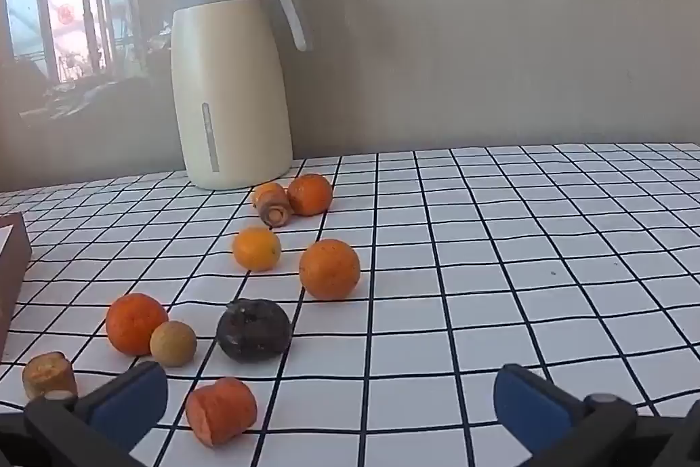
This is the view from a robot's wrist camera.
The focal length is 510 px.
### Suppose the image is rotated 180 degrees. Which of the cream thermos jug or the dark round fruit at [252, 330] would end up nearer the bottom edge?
The cream thermos jug

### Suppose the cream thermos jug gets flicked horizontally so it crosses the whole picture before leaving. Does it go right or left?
Right

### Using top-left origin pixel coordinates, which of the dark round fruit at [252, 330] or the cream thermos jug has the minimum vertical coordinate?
The cream thermos jug

